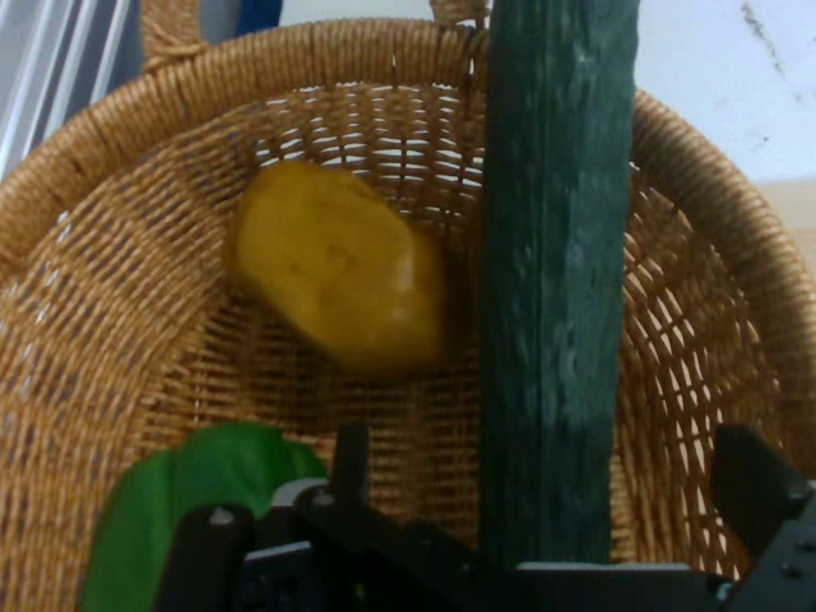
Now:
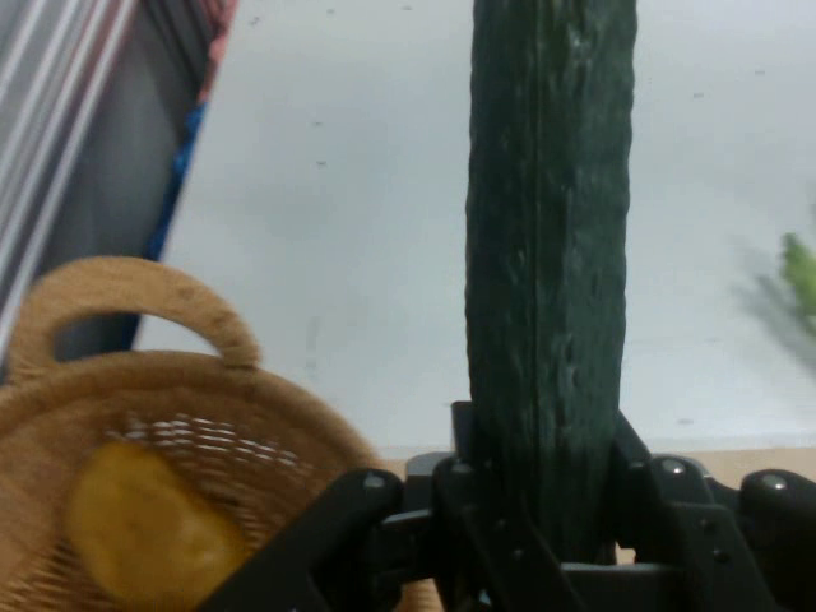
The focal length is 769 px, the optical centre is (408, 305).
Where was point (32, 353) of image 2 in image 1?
[175, 23]
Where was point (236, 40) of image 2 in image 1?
out of view
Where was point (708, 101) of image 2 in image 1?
out of view
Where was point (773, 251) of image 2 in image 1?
out of view
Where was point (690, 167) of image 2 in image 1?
out of view
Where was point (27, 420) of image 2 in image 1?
[167, 133]
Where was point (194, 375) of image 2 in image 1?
[393, 52]
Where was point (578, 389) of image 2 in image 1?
moved
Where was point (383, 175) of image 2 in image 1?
out of view
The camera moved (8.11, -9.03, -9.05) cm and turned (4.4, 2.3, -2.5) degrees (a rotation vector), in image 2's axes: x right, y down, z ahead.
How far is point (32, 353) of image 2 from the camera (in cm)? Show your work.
Match in image 1: (175, 23)
Lens distortion: small
Corrected for the turn = (175, 23) rotated by (-4.4, -2.3, 2.5) degrees = (158, 75)
Shift in y = 75 - 353 = -278 px
Pixels from centre = 75 - 305 = -230 px
Depth = (focal length × move down - pixels from centre × move ahead) / shift = (769 × (-9.03) - (-230) × (-9.05)) / (-278) = (-6944.07 - 2081.5) / (-278) = -9025.57 / (-278) = 32.5 cm
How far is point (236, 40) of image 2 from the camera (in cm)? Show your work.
Match in image 1: out of view, so can't triangulate
Depth ≈ 61.5 cm
